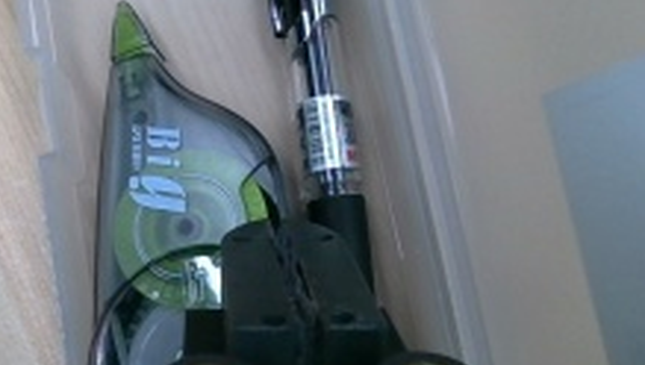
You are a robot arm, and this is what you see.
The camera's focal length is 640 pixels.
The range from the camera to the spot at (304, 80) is 14.3cm.
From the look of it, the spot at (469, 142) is 14.8cm from the camera.
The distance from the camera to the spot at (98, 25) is 14.4cm.
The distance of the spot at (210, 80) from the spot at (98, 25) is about 2.9cm.
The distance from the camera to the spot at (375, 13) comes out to 15.2cm.
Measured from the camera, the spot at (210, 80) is 14.4cm away.
